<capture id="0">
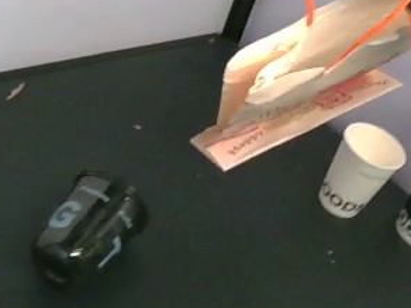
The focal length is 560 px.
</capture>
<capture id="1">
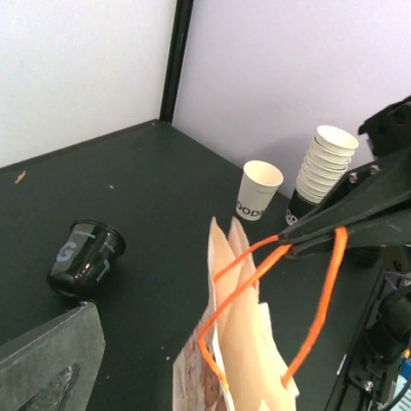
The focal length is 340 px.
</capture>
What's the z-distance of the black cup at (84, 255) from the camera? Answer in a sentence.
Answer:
The z-distance from the camera to the black cup at (84, 255) is 48.3 centimeters.
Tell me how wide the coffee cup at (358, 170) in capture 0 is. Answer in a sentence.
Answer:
Edge to edge, the coffee cup at (358, 170) in capture 0 spans 7.4 centimeters.
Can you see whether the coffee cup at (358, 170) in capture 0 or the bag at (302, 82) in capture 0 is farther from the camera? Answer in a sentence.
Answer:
Checking the coffee cup at (358, 170) in capture 0 against the bag at (302, 82) in capture 0, the farther from the camera turns out to be the coffee cup.
